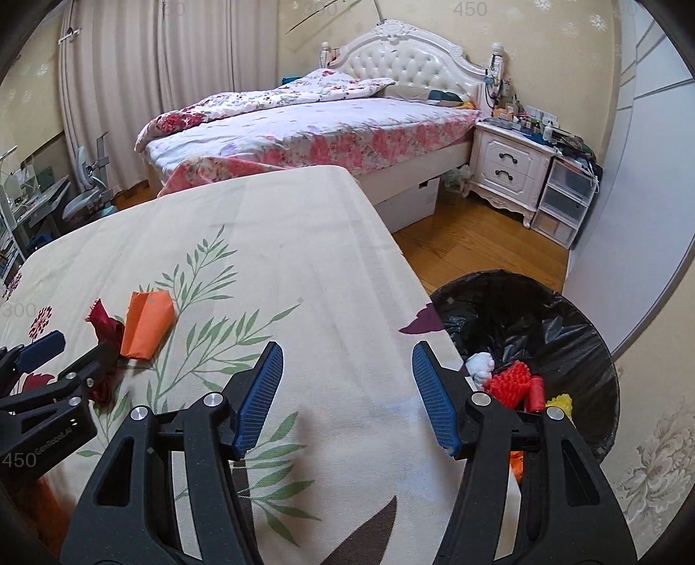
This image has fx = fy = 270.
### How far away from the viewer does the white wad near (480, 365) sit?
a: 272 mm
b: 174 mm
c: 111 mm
a: 272 mm

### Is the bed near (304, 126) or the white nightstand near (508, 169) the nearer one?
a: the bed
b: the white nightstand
a: the bed

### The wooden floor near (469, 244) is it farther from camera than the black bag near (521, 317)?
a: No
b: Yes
b: Yes

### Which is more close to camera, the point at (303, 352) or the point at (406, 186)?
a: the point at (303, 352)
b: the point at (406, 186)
a: the point at (303, 352)

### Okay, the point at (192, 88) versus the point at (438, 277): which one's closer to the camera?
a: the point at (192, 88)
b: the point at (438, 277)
b: the point at (438, 277)

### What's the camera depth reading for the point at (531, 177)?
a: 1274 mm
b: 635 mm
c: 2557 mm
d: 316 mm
a: 1274 mm

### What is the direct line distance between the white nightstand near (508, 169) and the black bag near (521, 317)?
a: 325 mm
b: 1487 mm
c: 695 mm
b: 1487 mm

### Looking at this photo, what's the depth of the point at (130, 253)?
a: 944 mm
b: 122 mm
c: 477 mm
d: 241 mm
d: 241 mm

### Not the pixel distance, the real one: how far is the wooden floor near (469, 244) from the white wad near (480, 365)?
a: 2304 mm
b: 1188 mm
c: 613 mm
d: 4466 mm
b: 1188 mm

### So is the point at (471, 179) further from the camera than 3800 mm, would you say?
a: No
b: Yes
a: No

